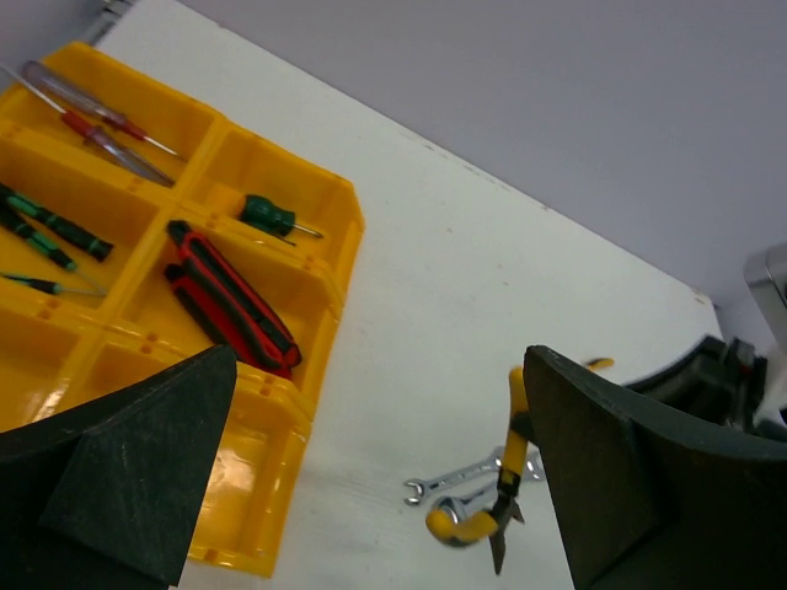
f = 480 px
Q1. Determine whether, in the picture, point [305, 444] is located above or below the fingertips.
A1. below

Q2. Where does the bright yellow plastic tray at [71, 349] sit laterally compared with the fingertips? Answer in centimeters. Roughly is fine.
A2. 21 centimeters to the left

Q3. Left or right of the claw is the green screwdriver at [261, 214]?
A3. left

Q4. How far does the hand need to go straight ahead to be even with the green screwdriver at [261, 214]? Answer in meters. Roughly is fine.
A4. approx. 0.29 meters

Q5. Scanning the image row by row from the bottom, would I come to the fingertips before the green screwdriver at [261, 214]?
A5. yes

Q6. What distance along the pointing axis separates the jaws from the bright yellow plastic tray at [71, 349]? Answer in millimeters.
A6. approx. 97 millimeters

